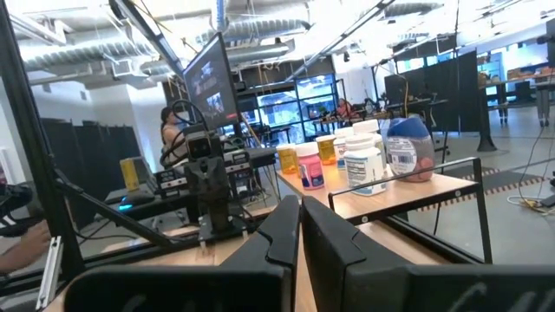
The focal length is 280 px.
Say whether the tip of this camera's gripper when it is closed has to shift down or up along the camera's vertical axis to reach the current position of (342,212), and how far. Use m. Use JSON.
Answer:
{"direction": "down", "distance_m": 0.052}

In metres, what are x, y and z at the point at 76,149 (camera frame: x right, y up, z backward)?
(-2.639, 0.097, -3.697)

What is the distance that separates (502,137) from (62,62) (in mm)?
6758

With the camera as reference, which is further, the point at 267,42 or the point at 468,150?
the point at 267,42

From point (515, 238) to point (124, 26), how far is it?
4.874m

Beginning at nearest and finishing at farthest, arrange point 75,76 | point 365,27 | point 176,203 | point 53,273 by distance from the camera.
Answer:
point 53,273, point 176,203, point 75,76, point 365,27

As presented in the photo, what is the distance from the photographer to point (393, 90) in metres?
4.635

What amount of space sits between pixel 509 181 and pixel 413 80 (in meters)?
2.118

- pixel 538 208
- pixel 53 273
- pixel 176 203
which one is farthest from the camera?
pixel 538 208

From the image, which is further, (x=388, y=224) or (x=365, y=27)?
(x=365, y=27)

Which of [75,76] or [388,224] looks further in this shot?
[75,76]

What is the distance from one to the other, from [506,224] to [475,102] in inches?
93.21

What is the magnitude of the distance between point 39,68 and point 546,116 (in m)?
7.253

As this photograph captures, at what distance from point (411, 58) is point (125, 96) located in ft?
16.700

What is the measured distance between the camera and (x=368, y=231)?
606 mm

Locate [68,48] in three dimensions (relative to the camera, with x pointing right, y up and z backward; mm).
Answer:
(-2882, 1498, -3863)

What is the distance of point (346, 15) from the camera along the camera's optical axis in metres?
4.803

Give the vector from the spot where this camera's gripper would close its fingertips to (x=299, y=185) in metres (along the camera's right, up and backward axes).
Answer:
(0.034, -0.036, -0.424)

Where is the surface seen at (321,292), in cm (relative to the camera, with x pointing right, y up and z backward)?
(1.3, -3.7, -7.7)

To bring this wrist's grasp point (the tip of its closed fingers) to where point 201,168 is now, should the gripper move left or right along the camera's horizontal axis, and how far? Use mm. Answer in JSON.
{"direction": "left", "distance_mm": 152}

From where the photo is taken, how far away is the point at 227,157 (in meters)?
0.568

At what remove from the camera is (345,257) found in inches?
2.40

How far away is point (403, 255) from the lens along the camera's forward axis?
1.622 feet

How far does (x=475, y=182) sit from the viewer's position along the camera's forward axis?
14.08 inches

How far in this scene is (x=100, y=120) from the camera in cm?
465.3

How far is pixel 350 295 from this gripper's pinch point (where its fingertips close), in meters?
0.054

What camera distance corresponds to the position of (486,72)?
459.7 centimetres
